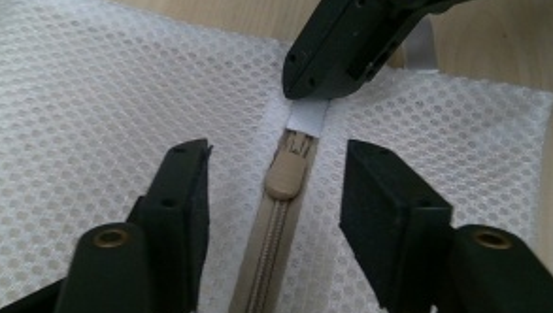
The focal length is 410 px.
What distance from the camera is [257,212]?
12.6cm

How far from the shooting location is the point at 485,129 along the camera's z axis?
0.140m

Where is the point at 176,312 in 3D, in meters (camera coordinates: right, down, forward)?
(-0.018, 0.028, 0.071)

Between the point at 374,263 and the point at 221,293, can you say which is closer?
the point at 374,263

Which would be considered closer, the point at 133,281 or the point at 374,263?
the point at 133,281

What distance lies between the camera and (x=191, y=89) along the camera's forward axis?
0.141m

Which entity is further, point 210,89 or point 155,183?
point 210,89

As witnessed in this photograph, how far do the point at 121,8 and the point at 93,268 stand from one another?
11.7 cm

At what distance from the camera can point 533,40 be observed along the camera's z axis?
0.178 meters

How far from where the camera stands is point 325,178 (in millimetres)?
134

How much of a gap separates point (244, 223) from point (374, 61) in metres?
0.061

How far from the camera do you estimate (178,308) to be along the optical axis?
0.070m

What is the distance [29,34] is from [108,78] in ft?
0.108

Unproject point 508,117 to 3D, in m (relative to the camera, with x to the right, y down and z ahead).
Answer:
(0.075, -0.012, 0.139)

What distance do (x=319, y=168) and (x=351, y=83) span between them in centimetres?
2.9

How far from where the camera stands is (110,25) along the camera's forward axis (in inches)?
5.68

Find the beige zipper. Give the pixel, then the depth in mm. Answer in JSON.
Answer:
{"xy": [265, 278], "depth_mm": 117}

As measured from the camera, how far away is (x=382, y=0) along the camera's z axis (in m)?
0.111
